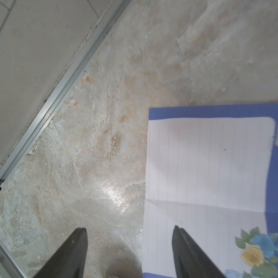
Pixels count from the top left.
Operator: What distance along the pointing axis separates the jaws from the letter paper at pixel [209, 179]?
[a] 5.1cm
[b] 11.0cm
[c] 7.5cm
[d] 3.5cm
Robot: a
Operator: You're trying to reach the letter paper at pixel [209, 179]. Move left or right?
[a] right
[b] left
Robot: a
